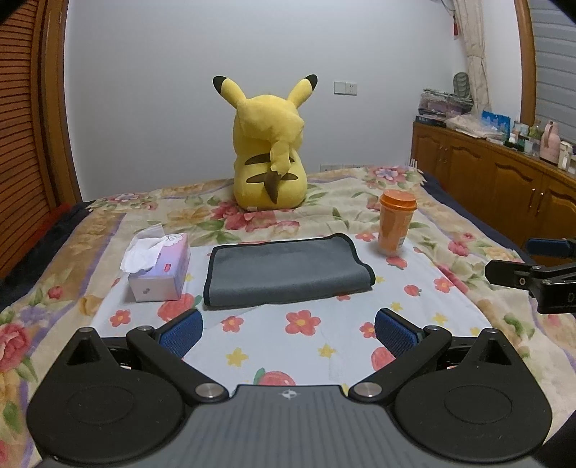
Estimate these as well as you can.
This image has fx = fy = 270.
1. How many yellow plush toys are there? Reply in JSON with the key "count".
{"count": 1}
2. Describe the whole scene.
The view looks over black gripper parts onto a bed covered in floral fabric, where a dark grey cloth lies flat with a tissue box to its left and an orange lidded cup to its right. A yellow plush toy with black-tipped ears sits behind the cloth, near a plain pale wall. A wooden cabinet with various items on top stands on the right side of the room.
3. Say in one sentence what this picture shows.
A yellow plush toy, a tissue box, an orange lidded cup and a folded dark cloth sit on a flowery bed, with black gripper parts in the foreground.
4. What's the 3D distance the wooden cabinet at pixel (504,180) to the surface at (274,233)? (in meters) Tell me briefly.
Just about 1.302 m.
5. I need the actual distance from the yellow plush toy at pixel (270,151) to the surface at (494,297), not the on-screen one. (in meters) Answer in a sentence.
It's about 0.691 m.
6. What's the z-distance of the yellow plush toy at pixel (270,151) from the camera? (in meters) Tell me briefly.
Estimated at 0.738 m.
